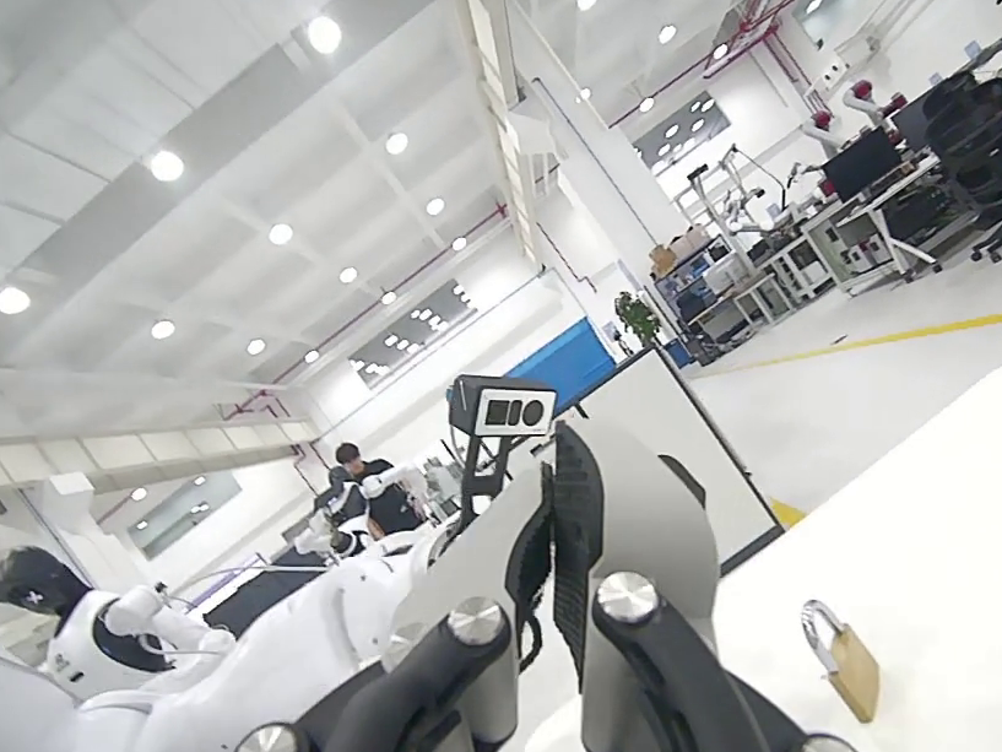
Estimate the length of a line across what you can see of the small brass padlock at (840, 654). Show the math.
Physical size ~ 6.4 cm
Edge pixels: (804, 604), (877, 704)
Apparent size = sqrt((877 - 804)**2 + (704 - 604)**2) = 124 px
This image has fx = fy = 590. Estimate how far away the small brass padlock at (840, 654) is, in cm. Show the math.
Distance = focal length * physical size / apparent size = 590 * 6.4 / 124 = 30.5 cm
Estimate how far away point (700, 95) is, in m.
6.147
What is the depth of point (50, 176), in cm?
285.2
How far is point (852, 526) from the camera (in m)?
0.485
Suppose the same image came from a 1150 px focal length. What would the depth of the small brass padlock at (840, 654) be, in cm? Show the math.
Distance = focal length * physical size / apparent size = 1150 * 6.4 / 124 = 59.4 cm
